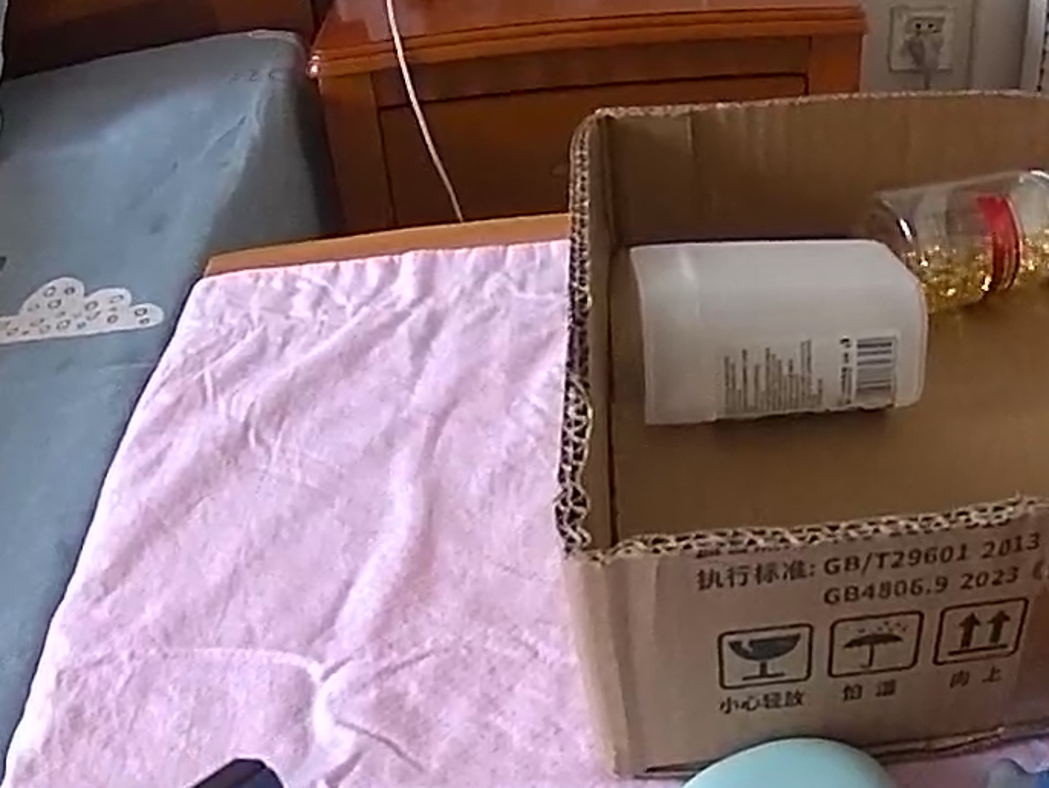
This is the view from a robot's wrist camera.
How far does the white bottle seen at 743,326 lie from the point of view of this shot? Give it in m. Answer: 0.316
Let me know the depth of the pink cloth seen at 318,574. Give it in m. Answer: 0.330
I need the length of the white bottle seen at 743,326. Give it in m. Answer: 0.082
